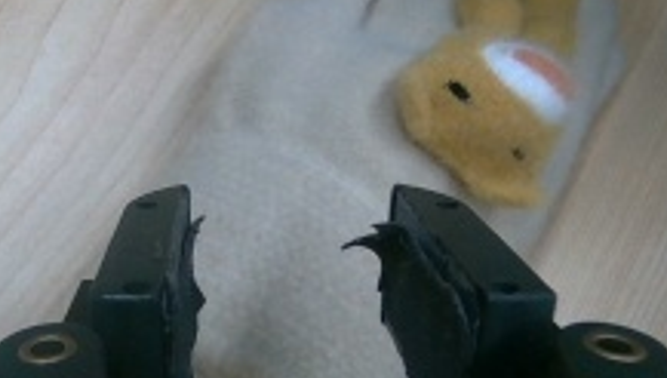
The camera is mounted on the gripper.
Along the camera's viewing axis, the point at (367,66) is 6.7 inches out.
Along the camera's viewing axis, the point at (398,47) is 7.1 inches out.
Along the camera's viewing axis, the point at (318,112) is 6.4 inches out.
